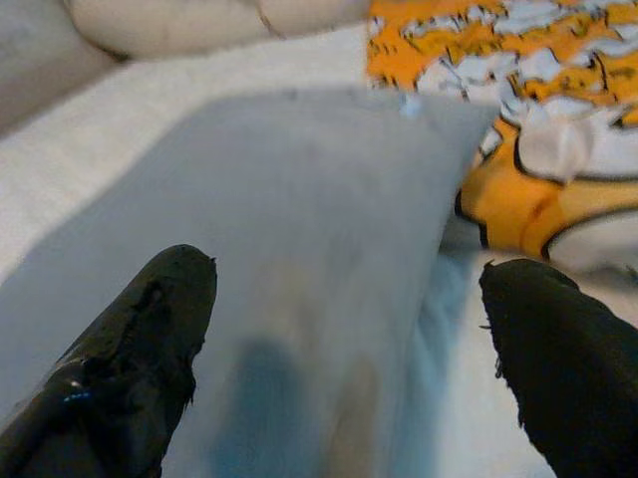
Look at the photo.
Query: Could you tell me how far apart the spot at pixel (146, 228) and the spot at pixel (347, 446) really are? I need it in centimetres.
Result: About 12.5 centimetres.
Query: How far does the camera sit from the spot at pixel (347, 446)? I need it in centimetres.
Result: About 13.8 centimetres.
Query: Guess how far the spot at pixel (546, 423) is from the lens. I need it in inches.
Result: About 2.9 inches.
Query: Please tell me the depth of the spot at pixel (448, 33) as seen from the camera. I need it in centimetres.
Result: About 75.3 centimetres.
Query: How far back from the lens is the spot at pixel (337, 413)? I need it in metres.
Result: About 0.141 metres.
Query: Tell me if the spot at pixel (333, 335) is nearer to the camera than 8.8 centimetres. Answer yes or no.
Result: No.
